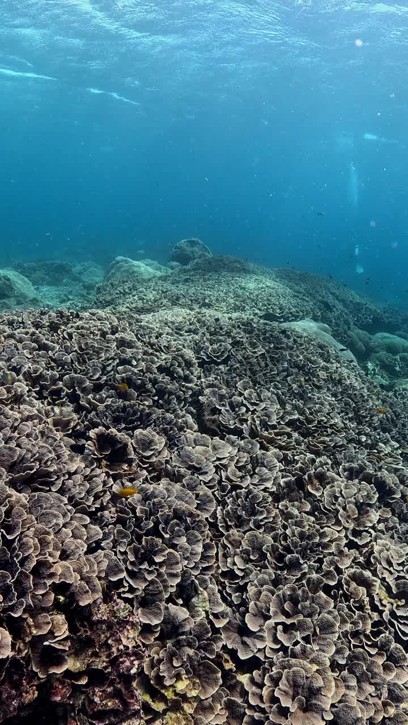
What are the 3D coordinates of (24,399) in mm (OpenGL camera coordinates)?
(-2225, -452, -4672)

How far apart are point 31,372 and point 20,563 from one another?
3207 millimetres

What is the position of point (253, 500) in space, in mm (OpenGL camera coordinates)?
(596, -1659, -4543)

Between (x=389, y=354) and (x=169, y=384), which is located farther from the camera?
(x=389, y=354)

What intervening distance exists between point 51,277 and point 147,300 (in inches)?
719

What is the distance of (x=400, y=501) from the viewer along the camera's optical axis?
5.49m

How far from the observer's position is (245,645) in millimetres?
3422

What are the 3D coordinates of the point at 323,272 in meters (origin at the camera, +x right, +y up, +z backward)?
(19.20, 14.46, -60.81)

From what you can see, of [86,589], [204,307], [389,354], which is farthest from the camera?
[389,354]

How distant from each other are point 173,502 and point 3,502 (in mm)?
1685

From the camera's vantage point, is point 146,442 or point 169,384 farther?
point 169,384

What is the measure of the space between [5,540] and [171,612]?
1.54 m

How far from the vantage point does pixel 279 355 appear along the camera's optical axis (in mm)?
8266

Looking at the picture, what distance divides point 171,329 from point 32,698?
7.04 m

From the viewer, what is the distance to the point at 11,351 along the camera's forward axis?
5.57 m

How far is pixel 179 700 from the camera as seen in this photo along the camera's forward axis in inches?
116

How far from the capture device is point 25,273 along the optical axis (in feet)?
95.3

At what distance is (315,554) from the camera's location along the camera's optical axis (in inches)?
165

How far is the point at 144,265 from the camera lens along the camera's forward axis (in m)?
20.4

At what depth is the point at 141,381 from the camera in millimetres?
5891

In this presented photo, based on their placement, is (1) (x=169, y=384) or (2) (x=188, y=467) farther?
(1) (x=169, y=384)

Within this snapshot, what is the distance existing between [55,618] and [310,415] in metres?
5.01

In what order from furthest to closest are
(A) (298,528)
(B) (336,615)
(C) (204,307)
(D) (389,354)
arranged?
(D) (389,354), (C) (204,307), (A) (298,528), (B) (336,615)
